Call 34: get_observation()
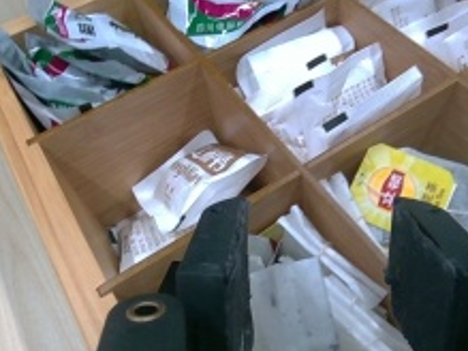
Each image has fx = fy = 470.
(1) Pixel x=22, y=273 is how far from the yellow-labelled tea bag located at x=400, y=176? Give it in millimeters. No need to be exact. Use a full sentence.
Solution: The 3D distance between the yellow-labelled tea bag located at x=400, y=176 and pixel x=22, y=273 comes to 183 mm.
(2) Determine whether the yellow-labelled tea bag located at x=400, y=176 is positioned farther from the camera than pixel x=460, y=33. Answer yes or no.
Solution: no
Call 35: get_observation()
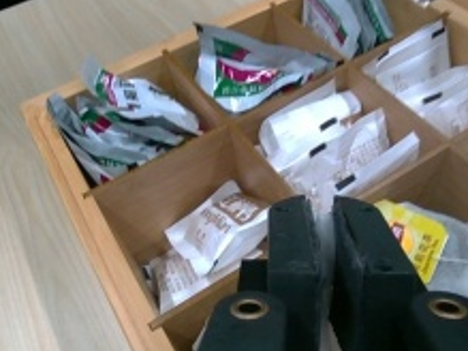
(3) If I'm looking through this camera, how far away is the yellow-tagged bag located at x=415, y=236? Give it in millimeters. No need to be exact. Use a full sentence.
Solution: The camera sees the yellow-tagged bag located at x=415, y=236 at a depth of 178 mm.
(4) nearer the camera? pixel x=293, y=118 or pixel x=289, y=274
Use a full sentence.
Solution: Between pixel x=293, y=118 and pixel x=289, y=274, the one that comes first in depth is pixel x=289, y=274.
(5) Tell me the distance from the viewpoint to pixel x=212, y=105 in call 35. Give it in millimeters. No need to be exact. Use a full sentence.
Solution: From where the picture was taken, pixel x=212, y=105 in call 35 is about 226 mm away.
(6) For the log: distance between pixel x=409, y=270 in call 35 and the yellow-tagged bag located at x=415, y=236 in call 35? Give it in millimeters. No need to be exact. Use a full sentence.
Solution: The yellow-tagged bag located at x=415, y=236 in call 35 lies at a distance from pixel x=409, y=270 in call 35 of about 113 mm.
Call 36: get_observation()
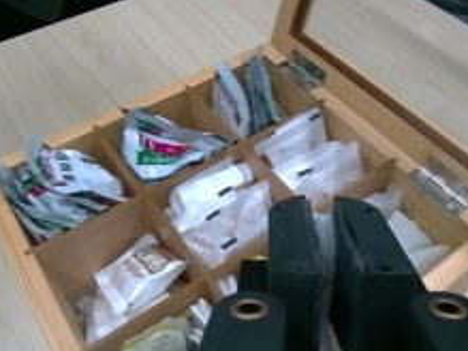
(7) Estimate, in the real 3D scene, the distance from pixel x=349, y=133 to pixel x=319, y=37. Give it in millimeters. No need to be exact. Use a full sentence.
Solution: distance from pixel x=349, y=133 to pixel x=319, y=37 is roughly 80 mm
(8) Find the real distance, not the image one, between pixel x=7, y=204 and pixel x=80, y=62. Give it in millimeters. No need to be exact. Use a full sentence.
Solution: A string stretched from pixel x=7, y=204 to pixel x=80, y=62 would measure 250 mm.
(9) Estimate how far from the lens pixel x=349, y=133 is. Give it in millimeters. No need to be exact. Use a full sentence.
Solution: Pixel x=349, y=133 sits 312 mm from the camera.
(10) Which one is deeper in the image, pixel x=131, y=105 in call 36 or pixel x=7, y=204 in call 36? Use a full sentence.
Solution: Checking pixel x=7, y=204 in call 36 against pixel x=131, y=105 in call 36, the farther from the camera turns out to be pixel x=131, y=105 in call 36.
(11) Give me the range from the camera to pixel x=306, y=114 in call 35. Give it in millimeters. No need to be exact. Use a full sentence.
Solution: Pixel x=306, y=114 in call 35 sits 229 mm from the camera.
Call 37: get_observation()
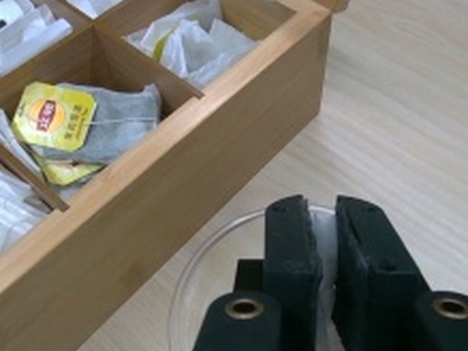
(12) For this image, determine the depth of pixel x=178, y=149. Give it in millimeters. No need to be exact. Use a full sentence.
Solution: From the viewpoint of this photo, pixel x=178, y=149 is 190 mm away.
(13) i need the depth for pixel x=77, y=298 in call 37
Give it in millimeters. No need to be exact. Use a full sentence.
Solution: The distance from the camera to pixel x=77, y=298 in call 37 is 196 mm.
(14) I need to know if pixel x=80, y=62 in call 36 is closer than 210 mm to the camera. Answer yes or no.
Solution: no
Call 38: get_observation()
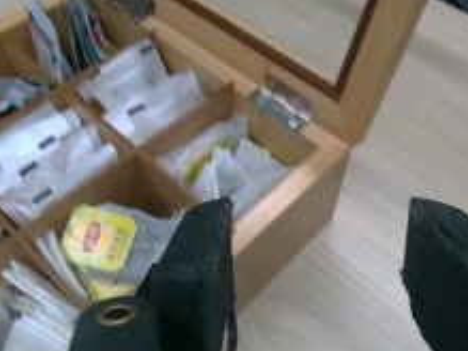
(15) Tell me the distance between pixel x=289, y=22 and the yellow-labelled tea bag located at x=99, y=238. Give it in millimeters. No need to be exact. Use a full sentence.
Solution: The actual distance between pixel x=289, y=22 and the yellow-labelled tea bag located at x=99, y=238 is close to 281 mm.
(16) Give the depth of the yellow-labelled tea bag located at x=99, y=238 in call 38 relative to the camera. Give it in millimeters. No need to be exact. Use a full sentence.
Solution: The z-distance from the camera to the yellow-labelled tea bag located at x=99, y=238 in call 38 is 231 mm.
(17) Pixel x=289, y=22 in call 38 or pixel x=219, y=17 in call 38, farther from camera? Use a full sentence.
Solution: Depth comparison of pixel x=289, y=22 in call 38 and pixel x=219, y=17 in call 38: the farther is pixel x=289, y=22 in call 38.
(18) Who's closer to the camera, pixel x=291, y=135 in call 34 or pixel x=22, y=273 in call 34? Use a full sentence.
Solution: Comparing how far pixel x=291, y=135 in call 34 and pixel x=22, y=273 in call 34 are from the camera, the nearer is pixel x=291, y=135 in call 34.
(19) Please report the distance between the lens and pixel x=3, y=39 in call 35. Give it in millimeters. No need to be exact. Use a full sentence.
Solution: In camera coordinates, pixel x=3, y=39 in call 35 has a depth of 433 mm.
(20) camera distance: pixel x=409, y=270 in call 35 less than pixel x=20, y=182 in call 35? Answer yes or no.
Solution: yes
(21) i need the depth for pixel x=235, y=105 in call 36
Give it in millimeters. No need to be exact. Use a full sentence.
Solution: In camera coordinates, pixel x=235, y=105 in call 36 has a depth of 319 mm.
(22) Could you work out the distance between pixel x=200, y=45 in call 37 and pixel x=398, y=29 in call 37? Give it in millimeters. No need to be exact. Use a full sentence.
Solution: distance from pixel x=200, y=45 in call 37 to pixel x=398, y=29 in call 37 is roughly 172 mm
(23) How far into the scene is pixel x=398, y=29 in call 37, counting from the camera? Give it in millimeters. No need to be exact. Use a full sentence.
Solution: The range from the camera to pixel x=398, y=29 in call 37 is 325 mm.
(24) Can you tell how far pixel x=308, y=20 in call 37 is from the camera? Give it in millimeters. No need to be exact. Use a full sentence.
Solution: Looking through the camera, pixel x=308, y=20 in call 37 is about 221 mm away.
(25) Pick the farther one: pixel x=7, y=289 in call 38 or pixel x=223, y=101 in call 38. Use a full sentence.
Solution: In terms of distance to the camera, between pixel x=7, y=289 in call 38 and pixel x=223, y=101 in call 38 the larger belongs to pixel x=223, y=101 in call 38.
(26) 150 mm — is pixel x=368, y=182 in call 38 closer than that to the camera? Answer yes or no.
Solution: no
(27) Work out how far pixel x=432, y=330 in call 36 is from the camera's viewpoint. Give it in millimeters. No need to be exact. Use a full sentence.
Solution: Pixel x=432, y=330 in call 36 has a depth from the camera of 62 mm.
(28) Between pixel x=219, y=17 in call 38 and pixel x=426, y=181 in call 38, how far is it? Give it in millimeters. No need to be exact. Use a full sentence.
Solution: Going straight from pixel x=426, y=181 in call 38 to pixel x=219, y=17 in call 38 covers 179 mm.
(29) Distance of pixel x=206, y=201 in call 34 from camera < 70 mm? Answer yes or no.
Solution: no
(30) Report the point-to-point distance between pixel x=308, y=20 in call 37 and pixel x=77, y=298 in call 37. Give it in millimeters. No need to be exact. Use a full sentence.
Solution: The estimated distance from pixel x=77, y=298 in call 37 to pixel x=308, y=20 in call 37 is 161 mm.
